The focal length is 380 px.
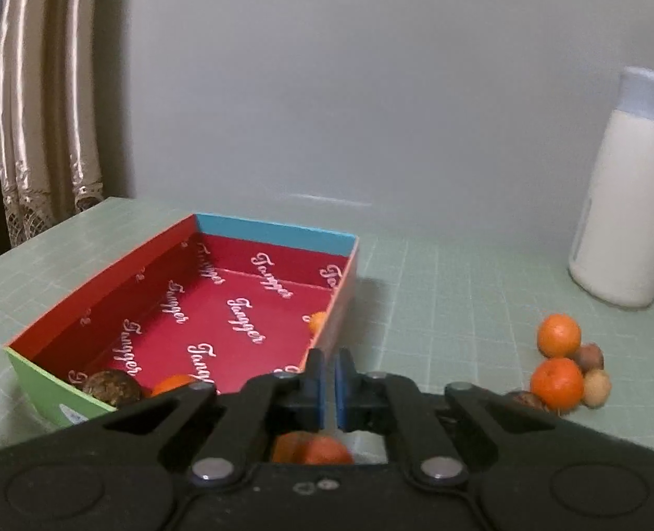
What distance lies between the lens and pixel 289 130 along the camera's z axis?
0.516m

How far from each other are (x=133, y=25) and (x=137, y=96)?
0.438 feet

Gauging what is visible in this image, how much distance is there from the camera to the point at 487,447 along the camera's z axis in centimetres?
6.2

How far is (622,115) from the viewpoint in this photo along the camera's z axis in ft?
0.962

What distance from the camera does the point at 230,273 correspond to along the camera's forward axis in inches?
14.52

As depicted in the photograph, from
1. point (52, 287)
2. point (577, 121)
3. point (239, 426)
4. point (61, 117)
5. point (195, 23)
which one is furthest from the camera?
point (61, 117)

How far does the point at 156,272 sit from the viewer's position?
30.7 cm

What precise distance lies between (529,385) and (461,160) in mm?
315

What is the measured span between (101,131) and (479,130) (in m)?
0.646

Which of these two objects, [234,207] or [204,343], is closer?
[204,343]

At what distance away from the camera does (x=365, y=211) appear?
20.92 inches

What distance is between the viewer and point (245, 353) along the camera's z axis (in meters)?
0.267

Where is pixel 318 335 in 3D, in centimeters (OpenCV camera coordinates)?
(-0.4, 3.7, 20.2)

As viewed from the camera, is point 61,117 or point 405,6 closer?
point 405,6

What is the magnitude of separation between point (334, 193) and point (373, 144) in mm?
90

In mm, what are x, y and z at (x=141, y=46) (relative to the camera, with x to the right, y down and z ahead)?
(-314, -370, 517)

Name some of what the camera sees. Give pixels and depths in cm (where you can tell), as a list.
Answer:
- pale green gridded desk (469, 287): 37.4 cm
- open cardboard box (94, 287): 23.6 cm
- white bottle (625, 204): 30.6 cm
- dark brown round fruit (111, 387): 18.7 cm
- small orange (318, 322)

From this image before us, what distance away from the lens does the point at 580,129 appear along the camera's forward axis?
395mm
